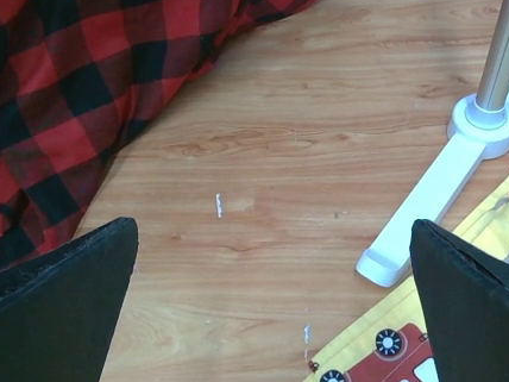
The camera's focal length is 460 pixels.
To slide the red cloth at (76, 1) to the horizontal centre of the photo, which way should it move, left or right?
right
To tow the red cloth at (76, 1) closer to the centre of the photo, which side of it should the rope be tied to, left or right?
right
